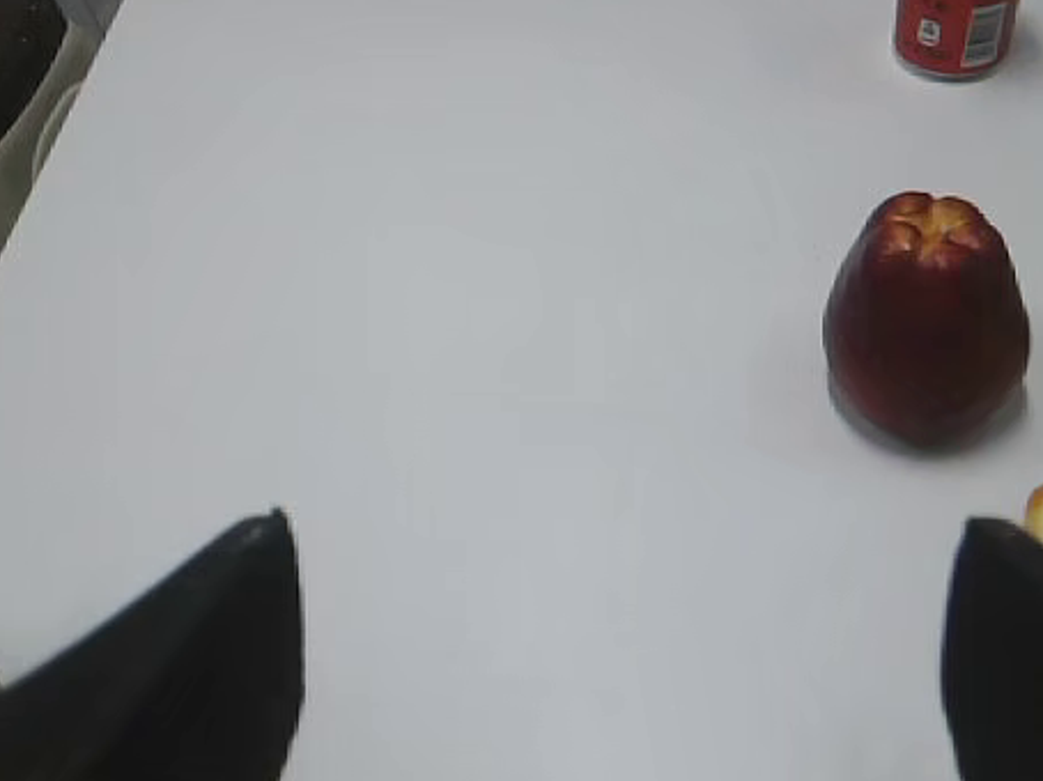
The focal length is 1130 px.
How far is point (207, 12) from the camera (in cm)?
64.8
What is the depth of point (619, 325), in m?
0.460
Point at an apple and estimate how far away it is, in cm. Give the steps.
Location: (926, 320)
Edges: (926, 194), (926, 451)
Size in pixels = 451 - 194 = 257 px
Physical size ≈ 9.0 cm
Depth = focal length * physical size / size in pixels = 1130 * 9.0 / 257 = 39.6 cm
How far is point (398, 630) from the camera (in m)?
0.375
